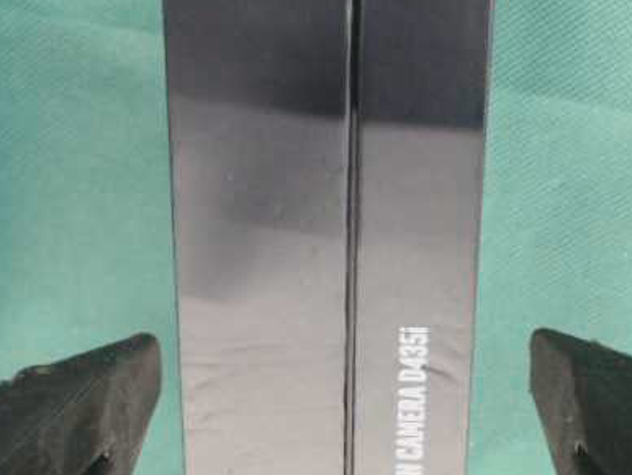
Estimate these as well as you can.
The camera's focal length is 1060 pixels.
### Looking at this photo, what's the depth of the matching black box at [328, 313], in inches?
7.3

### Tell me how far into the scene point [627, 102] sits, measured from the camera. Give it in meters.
0.256

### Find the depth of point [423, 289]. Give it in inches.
7.1

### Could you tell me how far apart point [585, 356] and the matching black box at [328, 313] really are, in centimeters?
5.8

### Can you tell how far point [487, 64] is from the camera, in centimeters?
16.9

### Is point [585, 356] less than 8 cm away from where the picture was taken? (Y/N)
N

